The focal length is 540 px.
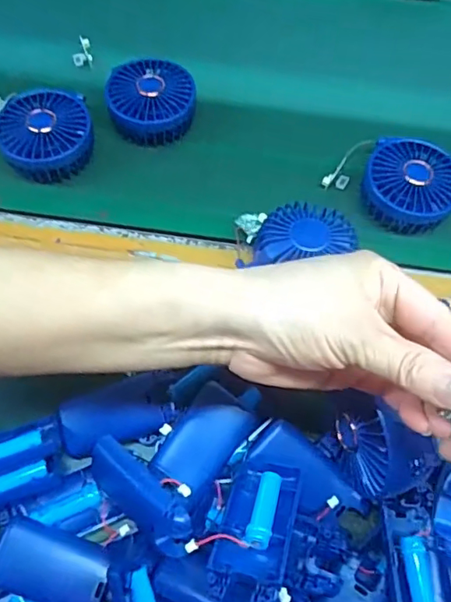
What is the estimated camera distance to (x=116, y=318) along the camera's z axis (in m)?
0.26

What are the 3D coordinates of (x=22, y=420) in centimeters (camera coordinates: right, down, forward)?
(-15.4, 9.0, 40.4)

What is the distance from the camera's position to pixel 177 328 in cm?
25.9

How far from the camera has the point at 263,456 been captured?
0.38m

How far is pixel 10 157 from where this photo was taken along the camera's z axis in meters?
0.47

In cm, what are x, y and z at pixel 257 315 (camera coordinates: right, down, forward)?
(1.4, 0.6, 24.3)

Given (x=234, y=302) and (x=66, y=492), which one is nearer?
(x=234, y=302)

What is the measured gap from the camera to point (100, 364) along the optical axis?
0.901 feet

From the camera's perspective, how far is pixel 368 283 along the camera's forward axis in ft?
0.84

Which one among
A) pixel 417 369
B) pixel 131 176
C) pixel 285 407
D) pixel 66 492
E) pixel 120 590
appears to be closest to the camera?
pixel 417 369

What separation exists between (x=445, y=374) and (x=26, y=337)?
202 millimetres

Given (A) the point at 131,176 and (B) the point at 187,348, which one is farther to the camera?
(A) the point at 131,176

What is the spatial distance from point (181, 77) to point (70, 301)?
0.33 m

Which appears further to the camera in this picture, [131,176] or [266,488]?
[131,176]

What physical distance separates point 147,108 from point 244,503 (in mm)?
363

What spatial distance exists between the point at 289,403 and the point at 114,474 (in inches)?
5.73

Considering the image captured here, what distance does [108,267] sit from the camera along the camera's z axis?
25.9 centimetres

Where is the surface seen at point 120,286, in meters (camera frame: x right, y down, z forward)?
(-0.051, -0.007, 0.259)

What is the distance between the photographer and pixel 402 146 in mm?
501

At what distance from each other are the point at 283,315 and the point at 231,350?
0.04m

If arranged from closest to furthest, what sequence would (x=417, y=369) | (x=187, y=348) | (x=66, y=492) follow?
(x=417, y=369) → (x=187, y=348) → (x=66, y=492)

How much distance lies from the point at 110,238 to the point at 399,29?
460 mm

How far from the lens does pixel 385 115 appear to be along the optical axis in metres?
0.72
